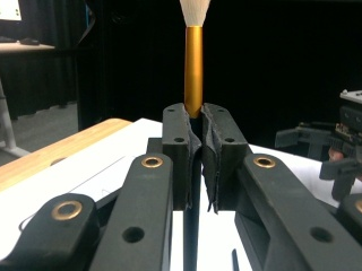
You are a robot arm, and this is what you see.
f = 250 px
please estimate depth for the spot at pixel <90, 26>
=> 1343 millimeters
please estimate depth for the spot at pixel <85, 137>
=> 573 millimeters
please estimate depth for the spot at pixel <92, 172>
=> 416 millimeters
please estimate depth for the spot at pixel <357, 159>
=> 299 millimeters
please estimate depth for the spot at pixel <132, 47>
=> 1306 millimeters
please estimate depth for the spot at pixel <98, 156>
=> 467 millimeters
